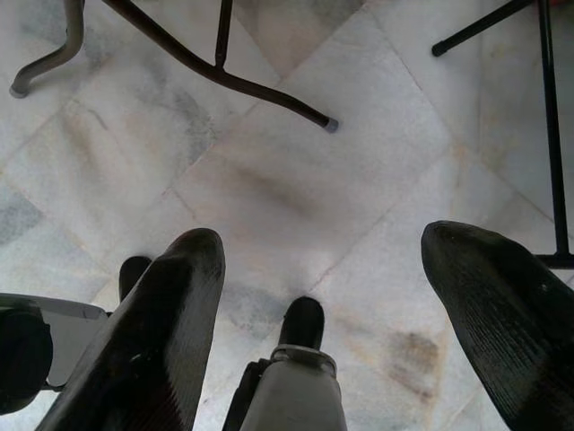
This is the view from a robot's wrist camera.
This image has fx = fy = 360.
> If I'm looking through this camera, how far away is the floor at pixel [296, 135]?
0.685 m
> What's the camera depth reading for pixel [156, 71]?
0.709 m
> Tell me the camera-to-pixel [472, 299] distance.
0.077 m
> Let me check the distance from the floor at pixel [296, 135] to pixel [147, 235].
0.334 m
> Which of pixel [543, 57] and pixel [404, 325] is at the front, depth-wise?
Pixel [543, 57]
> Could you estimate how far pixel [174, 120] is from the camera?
0.694 m
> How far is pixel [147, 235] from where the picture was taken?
0.667 m
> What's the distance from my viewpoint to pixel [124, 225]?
0.671 m
